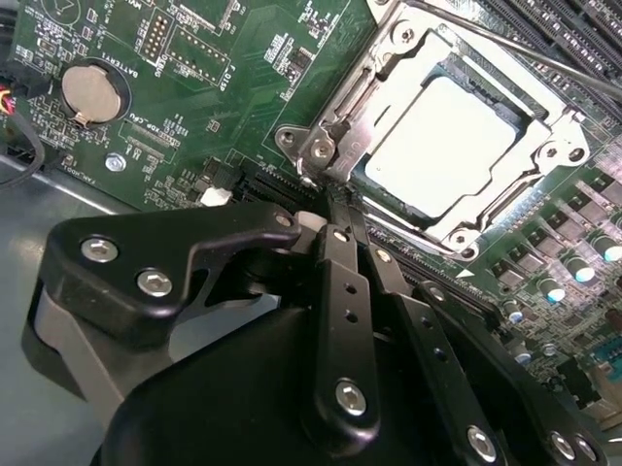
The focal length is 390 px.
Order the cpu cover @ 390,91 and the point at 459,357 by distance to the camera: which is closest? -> The point at 459,357 is closer to the camera.
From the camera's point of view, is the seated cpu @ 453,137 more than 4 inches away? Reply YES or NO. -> YES
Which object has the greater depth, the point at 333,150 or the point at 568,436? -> Probably the point at 333,150.
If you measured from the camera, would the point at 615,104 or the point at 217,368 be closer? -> That would be the point at 217,368.
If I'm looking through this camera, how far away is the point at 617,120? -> The point at 617,120 sits about 5.4 inches away.
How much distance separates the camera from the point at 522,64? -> The point at 522,64 sits about 5.0 inches away.
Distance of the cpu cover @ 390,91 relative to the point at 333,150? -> 1.1 inches
